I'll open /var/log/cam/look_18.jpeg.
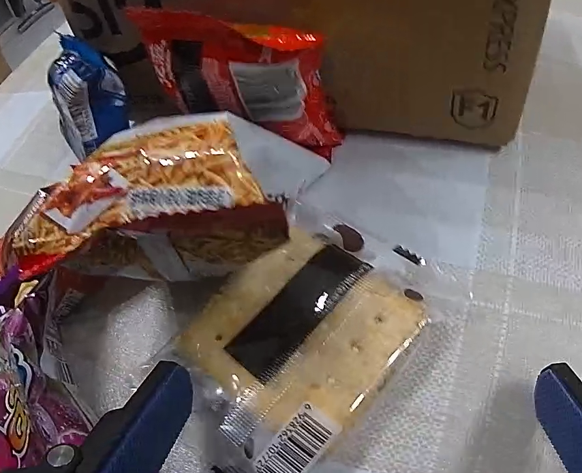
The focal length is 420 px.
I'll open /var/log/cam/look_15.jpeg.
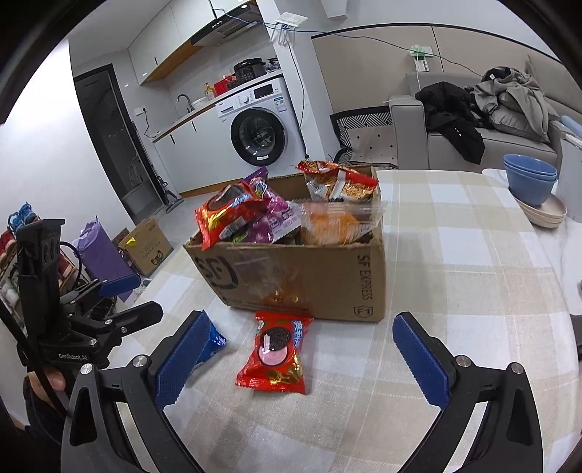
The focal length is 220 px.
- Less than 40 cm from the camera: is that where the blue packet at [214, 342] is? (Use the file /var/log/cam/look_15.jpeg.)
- yes
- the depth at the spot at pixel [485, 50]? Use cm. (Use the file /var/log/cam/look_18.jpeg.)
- 11.5 cm
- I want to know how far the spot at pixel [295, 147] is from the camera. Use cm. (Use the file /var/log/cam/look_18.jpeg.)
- 15.0 cm
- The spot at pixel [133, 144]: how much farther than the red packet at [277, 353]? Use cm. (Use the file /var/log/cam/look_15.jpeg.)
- 196.9 cm
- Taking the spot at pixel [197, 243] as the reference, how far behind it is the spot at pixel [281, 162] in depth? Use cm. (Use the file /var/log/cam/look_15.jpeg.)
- 166.5 cm
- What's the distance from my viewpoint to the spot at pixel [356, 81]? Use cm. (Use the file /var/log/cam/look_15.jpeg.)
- 178.2 cm
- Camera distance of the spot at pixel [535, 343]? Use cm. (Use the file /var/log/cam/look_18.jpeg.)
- 11.4 cm
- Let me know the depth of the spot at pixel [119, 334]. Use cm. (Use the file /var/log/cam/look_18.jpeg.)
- 14.6 cm
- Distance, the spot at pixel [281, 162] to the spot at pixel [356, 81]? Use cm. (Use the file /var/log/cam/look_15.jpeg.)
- 124.8 cm
